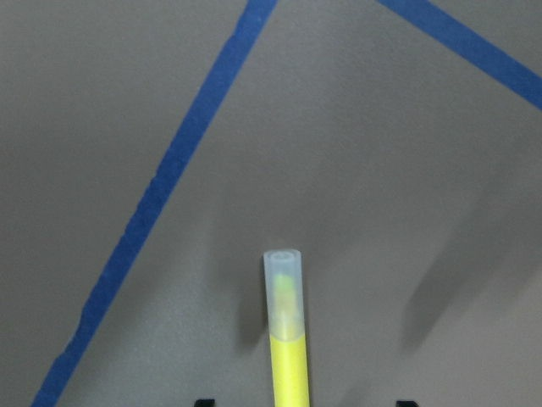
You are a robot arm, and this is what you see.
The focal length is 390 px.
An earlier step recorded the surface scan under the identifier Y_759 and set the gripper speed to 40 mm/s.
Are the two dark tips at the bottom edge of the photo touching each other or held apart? The two dark tips are held apart.
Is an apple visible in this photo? No, no apple is visible in this photo.
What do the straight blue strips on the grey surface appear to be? They appear to be lines of blue tape or a similar marking on the surface.
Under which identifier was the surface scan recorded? Y_759
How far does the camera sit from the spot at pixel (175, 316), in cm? Roughly 17.8 centimetres
